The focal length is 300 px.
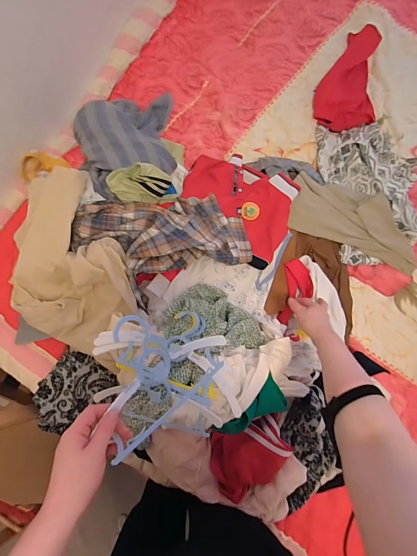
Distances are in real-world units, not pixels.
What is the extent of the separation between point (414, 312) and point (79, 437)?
2.815 ft

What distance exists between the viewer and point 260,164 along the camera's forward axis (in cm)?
82.7

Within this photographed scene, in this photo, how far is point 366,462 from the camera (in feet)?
1.156

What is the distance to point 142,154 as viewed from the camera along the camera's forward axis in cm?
71.5

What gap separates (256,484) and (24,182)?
0.920m

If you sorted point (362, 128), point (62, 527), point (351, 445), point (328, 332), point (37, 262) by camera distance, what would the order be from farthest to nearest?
point (362, 128), point (37, 262), point (328, 332), point (351, 445), point (62, 527)

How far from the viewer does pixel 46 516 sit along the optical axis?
0.324m

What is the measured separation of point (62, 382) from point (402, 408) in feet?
2.888

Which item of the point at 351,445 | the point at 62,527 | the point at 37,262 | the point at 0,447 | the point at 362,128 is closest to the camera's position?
the point at 62,527

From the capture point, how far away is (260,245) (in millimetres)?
777

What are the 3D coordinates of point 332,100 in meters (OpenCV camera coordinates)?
(0.349, -0.498, 0.856)

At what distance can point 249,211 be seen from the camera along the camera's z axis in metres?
0.795

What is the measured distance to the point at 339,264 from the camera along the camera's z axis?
812 mm

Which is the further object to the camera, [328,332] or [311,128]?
[311,128]

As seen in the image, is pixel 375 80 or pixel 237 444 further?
pixel 375 80

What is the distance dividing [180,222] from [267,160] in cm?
30.3

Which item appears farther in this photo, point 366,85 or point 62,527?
point 366,85

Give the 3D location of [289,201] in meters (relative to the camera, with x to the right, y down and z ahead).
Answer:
(0.210, -0.198, 0.787)

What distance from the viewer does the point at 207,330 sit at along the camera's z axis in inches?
27.25

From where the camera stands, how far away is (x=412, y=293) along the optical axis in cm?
83.1

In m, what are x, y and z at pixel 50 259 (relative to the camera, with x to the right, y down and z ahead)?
(-0.365, -0.042, 0.704)

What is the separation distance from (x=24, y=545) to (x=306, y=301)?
579mm

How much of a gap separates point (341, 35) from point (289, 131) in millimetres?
341
